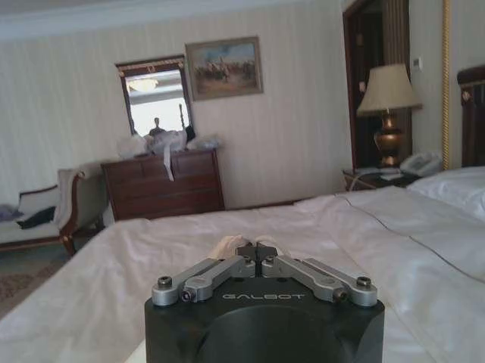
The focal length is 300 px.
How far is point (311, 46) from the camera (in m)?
3.326
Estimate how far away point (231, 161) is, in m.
3.535
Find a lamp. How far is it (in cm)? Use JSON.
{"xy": [389, 94], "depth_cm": 202.6}
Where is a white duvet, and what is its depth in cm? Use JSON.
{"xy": [83, 317], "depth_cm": 77.9}
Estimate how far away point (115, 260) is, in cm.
114.0
